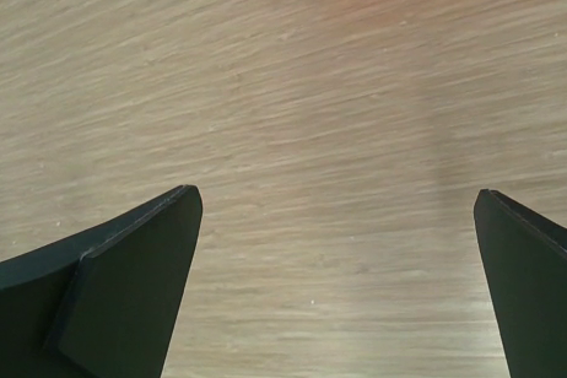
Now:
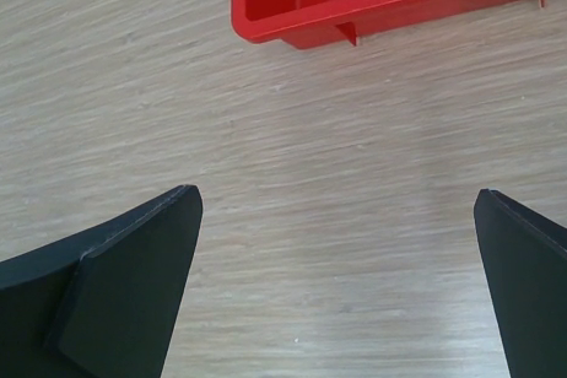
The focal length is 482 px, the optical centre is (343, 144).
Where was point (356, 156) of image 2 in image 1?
[371, 107]
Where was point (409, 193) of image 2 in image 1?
[428, 145]
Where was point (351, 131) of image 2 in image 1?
[365, 80]
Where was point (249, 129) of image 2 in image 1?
[257, 82]
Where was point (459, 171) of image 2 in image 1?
[484, 119]
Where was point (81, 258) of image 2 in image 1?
on the gripper
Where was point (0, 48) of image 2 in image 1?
[6, 10]
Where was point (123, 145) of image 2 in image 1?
[131, 104]
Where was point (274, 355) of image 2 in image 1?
[290, 317]
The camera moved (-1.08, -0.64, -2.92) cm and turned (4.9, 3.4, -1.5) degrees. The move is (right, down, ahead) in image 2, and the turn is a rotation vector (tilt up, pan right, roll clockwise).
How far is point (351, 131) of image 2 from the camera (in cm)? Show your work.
Match in image 1: (365, 80)
Lens distortion: small
Corrected for the turn = (365, 80) rotated by (-4.9, -3.4, 1.5) degrees = (337, 122)
Parallax in x = 337 - 351 = -14 px
Pixels from centre = 337 - 343 = -6 px
Depth = (focal length * move right - pixels from centre * move ahead) / parallax = (482 * (-1.08) - (-6) * (-2.92)) / (-14) = (-520.56 - 17.52) / (-14) = -538.08 / (-14) = 38.4 cm
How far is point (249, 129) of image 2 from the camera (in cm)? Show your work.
Match in image 1: (257, 82)
Lens distortion: small
Corrected for the turn = (257, 82) rotated by (-4.9, -3.4, 1.5) degrees = (229, 120)
Parallax in x = 229 - 249 = -20 px
Pixels from centre = 229 - 343 = -114 px
Depth = (focal length * move right - pixels from centre * move ahead) / parallax = (482 * (-1.08) - (-114) * (-2.92)) / (-20) = (-520.56 - 332.88) / (-20) = -853.44 / (-20) = 42.7 cm
